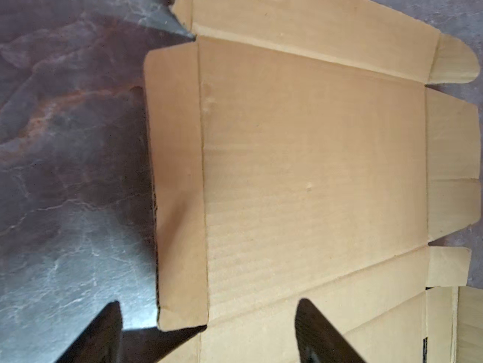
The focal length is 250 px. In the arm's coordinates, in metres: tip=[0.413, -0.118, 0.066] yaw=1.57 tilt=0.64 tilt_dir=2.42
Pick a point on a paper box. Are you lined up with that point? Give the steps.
Paper box: at (313, 165)
Going straight down, the gripper lands at: (169, 274)
Error right in the picture: about 0.118 m
Error up in the picture: about 0.054 m
Picture right, in the arm's axes = (cos(yaw), sin(yaw)) = (cos(1.57), sin(1.57)) = (0.001, 1.000)
Picture up, in the arm's axes = (-sin(yaw), cos(yaw)) = (-1.000, 0.001)
Move = error right * picture right + error up * picture up = 0.118 * (0.001, 1.000) + 0.054 * (-1.000, 0.001) = (-0.054, 0.118) m
Target = tip + move = (0.413, -0.118) + (-0.054, 0.118) = (0.359, 0.000) m
Length of the move = sqrt((-0.054)^2 + 0.118^2) = 0.130 m
Lined up (within 0.02 m)? 0.130 >= 0.02, so no
